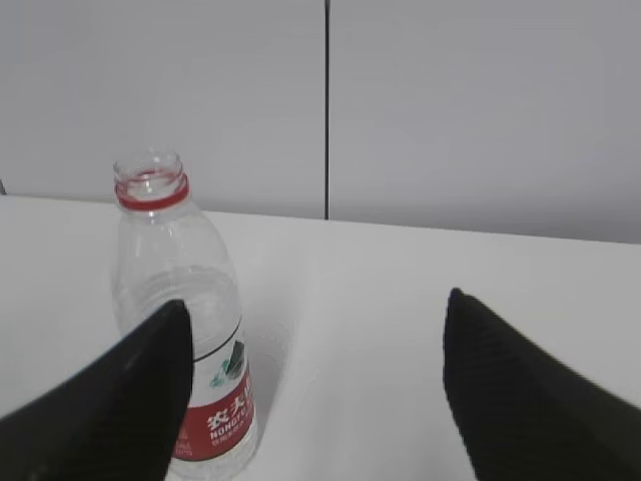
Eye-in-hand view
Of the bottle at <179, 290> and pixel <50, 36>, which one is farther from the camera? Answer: pixel <50, 36>
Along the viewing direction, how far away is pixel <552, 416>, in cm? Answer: 7.6 centimetres
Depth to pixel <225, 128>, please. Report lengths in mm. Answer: 542 millimetres
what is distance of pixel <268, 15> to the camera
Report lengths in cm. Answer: 46.7 centimetres
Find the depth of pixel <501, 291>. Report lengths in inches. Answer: 18.2 inches
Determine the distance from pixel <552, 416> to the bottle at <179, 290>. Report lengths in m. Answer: 0.188 metres
